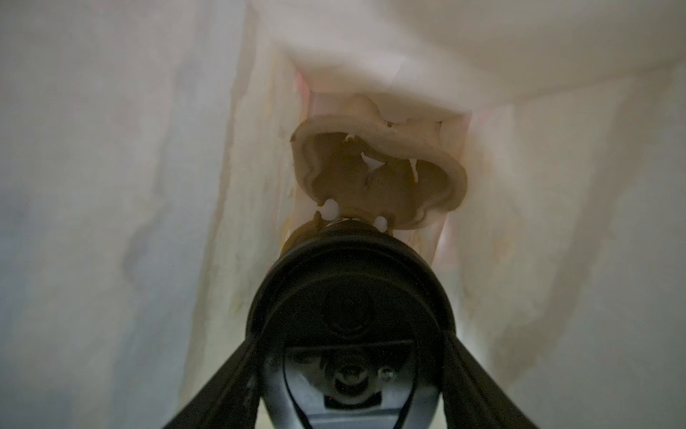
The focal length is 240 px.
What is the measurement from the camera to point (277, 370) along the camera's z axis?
8.6 centimetres

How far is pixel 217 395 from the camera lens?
0.07 meters

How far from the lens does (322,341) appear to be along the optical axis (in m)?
0.09

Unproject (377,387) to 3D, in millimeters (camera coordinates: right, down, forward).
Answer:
(11, 59, 87)

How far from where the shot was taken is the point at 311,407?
86 millimetres

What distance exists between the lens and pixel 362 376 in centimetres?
8.6

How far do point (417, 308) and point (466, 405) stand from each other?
0.095ft

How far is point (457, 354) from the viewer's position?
8.3 cm

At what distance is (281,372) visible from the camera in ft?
0.28

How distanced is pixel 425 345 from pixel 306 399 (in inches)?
1.84

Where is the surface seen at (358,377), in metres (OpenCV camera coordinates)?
(0.004, 0.055, 0.086)

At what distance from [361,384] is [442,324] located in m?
0.04

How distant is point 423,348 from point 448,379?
1.7 centimetres

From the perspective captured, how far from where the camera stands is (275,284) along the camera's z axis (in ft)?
0.29

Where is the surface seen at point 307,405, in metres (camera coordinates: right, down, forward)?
(-0.015, 0.065, 0.086)

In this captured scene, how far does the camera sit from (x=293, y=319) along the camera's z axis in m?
0.08

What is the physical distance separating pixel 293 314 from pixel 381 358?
0.113ft

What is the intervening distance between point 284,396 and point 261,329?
0.076 feet
